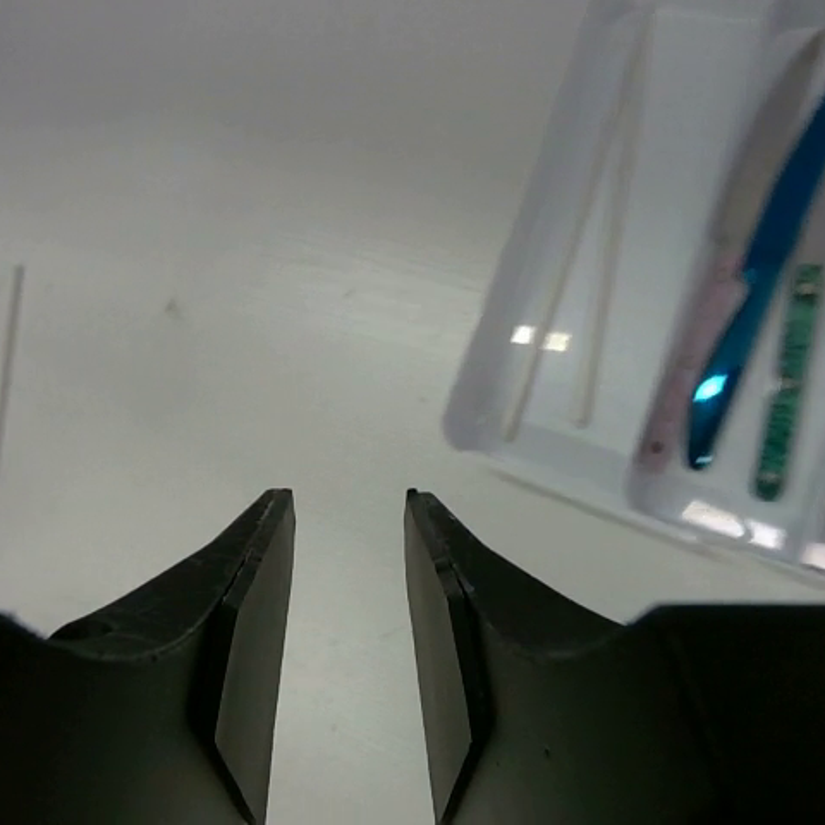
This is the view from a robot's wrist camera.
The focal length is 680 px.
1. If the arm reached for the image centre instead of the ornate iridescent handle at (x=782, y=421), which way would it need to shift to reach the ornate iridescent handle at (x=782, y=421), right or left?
right
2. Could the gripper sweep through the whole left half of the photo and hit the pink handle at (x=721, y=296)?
no
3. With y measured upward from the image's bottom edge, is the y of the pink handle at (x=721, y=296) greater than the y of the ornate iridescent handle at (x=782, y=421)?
yes
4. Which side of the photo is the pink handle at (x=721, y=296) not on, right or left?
left
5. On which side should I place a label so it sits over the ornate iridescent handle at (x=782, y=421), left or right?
right
